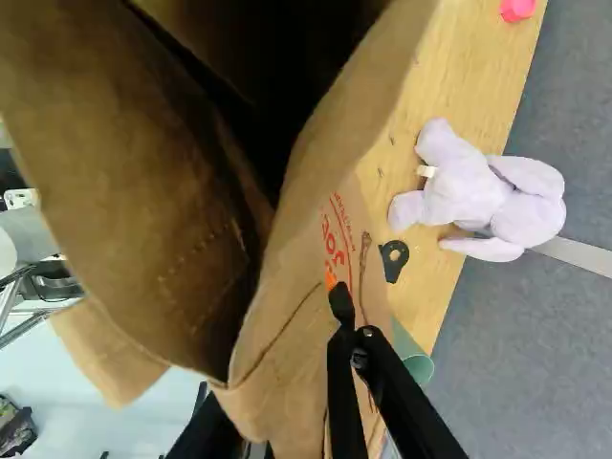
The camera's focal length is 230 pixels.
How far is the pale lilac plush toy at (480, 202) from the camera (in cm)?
44.0
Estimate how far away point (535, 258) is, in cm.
45.8
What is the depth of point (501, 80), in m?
0.477
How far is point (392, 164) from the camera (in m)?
0.490
